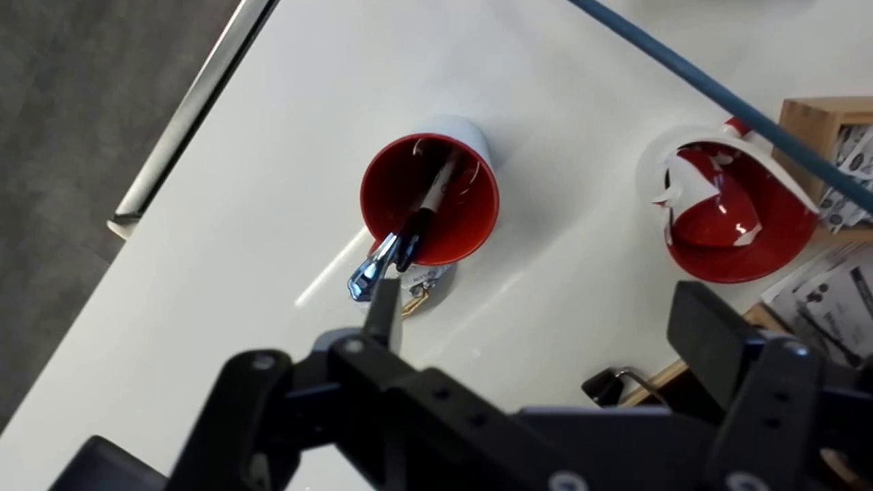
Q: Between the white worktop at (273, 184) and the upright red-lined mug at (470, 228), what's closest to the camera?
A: the upright red-lined mug
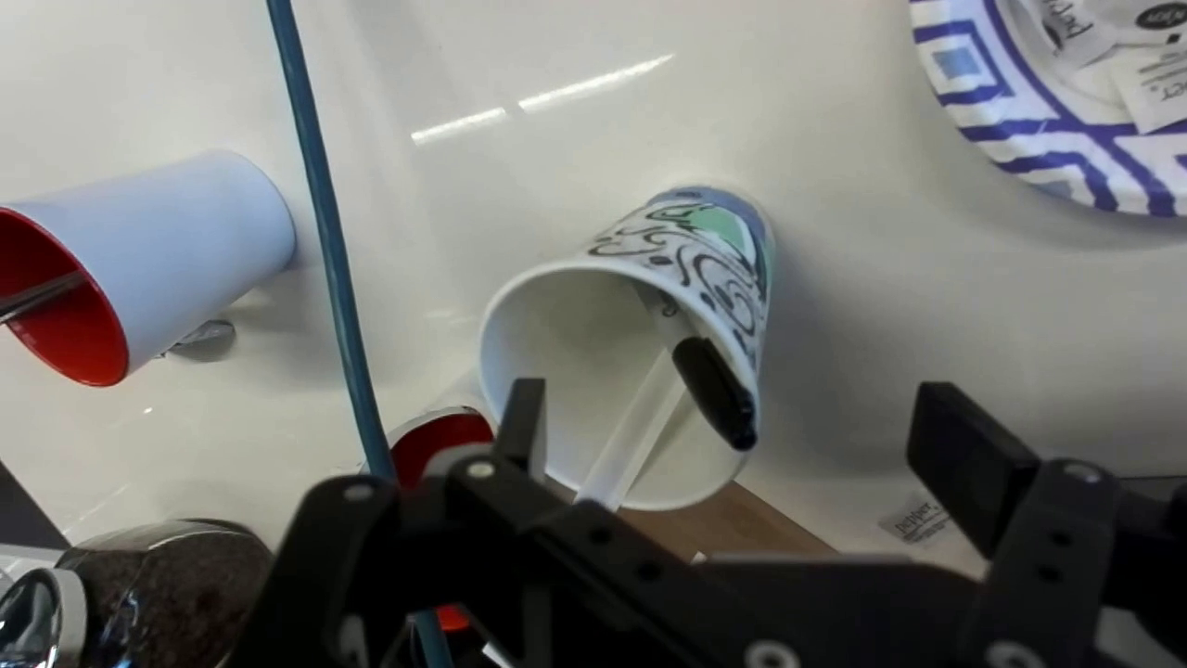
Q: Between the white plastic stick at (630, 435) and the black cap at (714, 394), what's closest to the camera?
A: the black cap
